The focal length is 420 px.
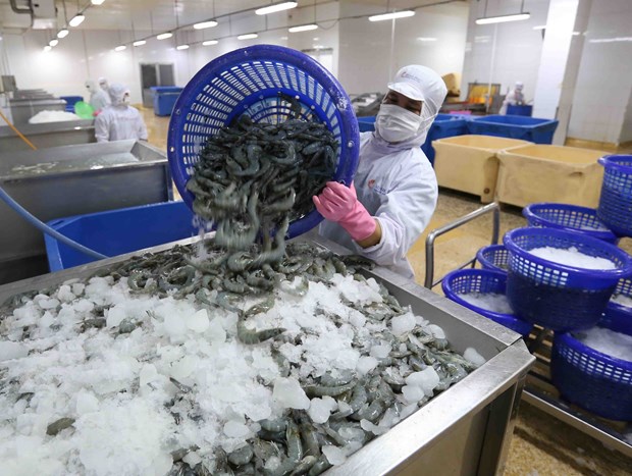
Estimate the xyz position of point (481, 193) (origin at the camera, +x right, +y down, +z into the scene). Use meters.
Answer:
(2.46, -0.67, 6.30)

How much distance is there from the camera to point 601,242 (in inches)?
95.9

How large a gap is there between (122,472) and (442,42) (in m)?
17.6

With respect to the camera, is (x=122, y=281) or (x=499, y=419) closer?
(x=499, y=419)

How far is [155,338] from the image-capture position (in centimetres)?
129

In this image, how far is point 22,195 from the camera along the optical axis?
2.62 m

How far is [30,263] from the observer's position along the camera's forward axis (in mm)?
2686

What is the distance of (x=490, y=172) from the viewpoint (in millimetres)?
6188

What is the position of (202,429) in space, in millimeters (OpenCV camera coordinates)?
(-272, 459, 1014)

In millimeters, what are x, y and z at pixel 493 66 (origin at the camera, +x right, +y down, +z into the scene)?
(5411, -5210, 12883)

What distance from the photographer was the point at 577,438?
93.0 inches

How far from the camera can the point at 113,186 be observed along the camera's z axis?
297 cm

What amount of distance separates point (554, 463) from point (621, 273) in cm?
104

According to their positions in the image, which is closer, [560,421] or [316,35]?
[560,421]

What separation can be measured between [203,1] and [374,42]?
5.54 metres

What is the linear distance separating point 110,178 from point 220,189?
1755 millimetres

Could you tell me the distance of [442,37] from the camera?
51.8 ft

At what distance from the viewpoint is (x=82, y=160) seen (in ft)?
11.8

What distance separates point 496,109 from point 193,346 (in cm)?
1312

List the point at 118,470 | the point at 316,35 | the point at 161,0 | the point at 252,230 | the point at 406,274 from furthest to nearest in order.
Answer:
the point at 316,35
the point at 161,0
the point at 406,274
the point at 252,230
the point at 118,470

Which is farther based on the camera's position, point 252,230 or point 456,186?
point 456,186

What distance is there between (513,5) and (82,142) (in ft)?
39.0

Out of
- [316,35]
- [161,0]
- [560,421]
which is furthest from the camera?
[316,35]
